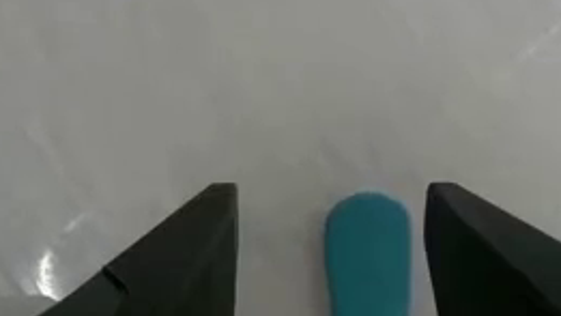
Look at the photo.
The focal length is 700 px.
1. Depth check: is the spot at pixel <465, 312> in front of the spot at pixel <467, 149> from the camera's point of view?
Yes
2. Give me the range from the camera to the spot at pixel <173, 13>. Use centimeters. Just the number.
14.8
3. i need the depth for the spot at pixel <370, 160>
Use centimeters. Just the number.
14.7
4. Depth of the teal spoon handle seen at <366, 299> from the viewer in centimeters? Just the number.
14.1
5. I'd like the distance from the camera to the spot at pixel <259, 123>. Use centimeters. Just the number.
14.6
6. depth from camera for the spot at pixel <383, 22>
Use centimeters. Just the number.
15.2
